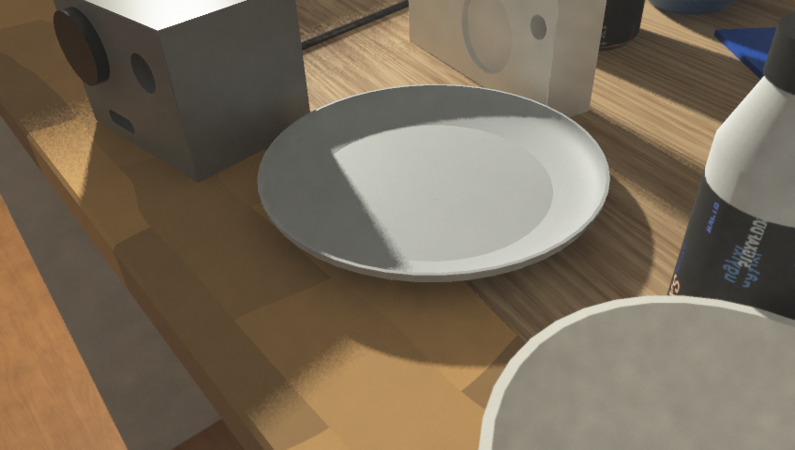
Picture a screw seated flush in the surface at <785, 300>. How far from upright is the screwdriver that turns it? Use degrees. 90 deg
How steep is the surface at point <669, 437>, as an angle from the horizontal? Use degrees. 39 deg
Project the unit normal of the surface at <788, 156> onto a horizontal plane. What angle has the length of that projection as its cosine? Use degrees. 21 deg
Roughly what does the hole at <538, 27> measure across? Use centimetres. 1.3 cm
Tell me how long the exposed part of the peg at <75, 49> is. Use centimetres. 0.7 cm
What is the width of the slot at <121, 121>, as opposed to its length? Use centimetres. 0.9 cm
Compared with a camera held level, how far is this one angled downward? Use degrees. 38 deg
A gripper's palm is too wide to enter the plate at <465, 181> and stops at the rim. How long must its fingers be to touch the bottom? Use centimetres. 1.3 cm
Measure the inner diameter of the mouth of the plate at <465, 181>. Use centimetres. 16.0 cm
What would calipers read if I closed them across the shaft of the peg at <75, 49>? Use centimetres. 3.9 cm
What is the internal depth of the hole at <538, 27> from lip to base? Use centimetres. 0.9 cm
